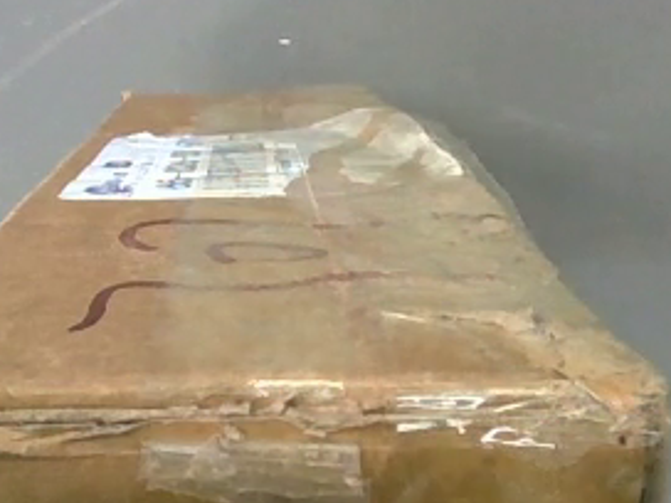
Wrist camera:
At what distance from the camera does pixel (77, 363) appear? Use mm.
The depth is 82 mm.
What's the depth to pixel (205, 378)? Use mm.
Around 80 mm.
What's the straight distance from pixel (205, 378) over to pixel (77, 363)? Use mm.
Estimated: 12 mm.
